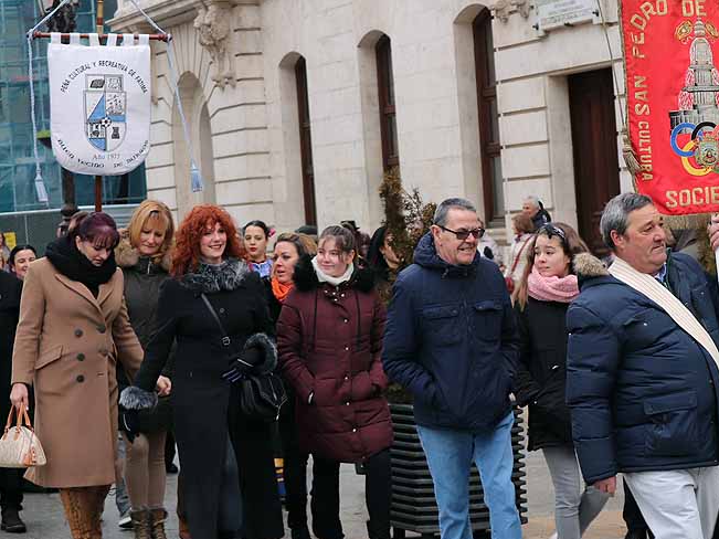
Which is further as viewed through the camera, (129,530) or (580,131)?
(580,131)

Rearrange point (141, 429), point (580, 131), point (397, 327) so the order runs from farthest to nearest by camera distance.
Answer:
point (580, 131)
point (141, 429)
point (397, 327)

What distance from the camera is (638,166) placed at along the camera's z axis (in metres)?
8.84

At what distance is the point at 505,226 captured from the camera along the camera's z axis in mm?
24608

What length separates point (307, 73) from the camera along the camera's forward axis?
2959cm

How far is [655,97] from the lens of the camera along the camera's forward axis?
29.9ft

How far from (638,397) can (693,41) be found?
2.51 metres

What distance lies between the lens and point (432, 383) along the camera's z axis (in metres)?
8.27

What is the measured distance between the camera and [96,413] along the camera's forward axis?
32.8 ft

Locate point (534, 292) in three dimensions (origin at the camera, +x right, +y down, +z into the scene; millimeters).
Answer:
(834, 108, 9185)

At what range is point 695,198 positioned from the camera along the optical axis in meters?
9.04

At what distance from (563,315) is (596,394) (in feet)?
6.77

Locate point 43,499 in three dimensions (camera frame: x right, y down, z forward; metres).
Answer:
(-2.21, 1.61, 13.55)

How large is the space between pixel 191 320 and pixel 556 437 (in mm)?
1926

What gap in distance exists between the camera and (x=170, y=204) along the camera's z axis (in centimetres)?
3469

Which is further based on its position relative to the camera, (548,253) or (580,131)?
(580,131)

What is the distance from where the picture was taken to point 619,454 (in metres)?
7.20

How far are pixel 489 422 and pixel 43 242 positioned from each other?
34.1 metres

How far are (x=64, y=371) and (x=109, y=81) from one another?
21.2 feet

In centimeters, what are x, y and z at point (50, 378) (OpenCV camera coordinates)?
(-159, 56, 996)

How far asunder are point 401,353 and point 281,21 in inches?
880

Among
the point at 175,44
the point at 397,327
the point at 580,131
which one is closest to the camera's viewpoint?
the point at 397,327

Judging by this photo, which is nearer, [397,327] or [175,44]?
[397,327]
